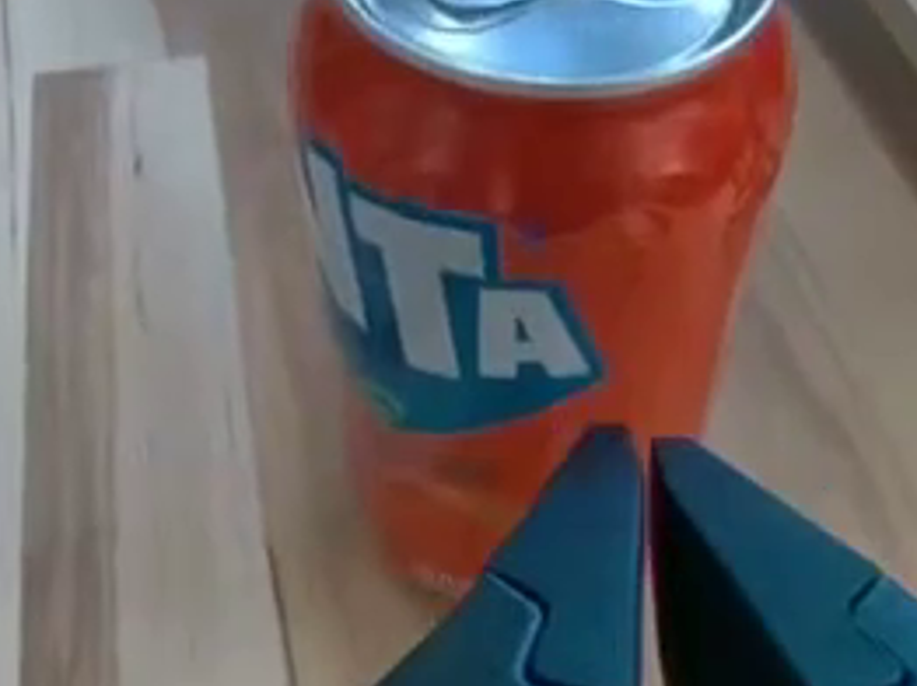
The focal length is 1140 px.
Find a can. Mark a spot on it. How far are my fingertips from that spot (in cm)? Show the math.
Where the fingertips would meet: pixel (667, 477), depth ≈ 10.9 cm
Can: pixel (547, 176), depth ≈ 12.5 cm
Ahead = object depth - fingertip depth = 12.5 - 10.9 = 1.6 cm
Right of the fingertips ≈ -1.2 cm
Down from the fingertips ≈ -3.0 cm
Straight-line distance = √(ahead² + right² + down²) = √(1.6² + (-1.2)² + (-3.0)²) = 3.6 cm
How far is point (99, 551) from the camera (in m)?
0.210
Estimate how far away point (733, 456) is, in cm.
23.3
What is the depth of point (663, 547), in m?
0.087
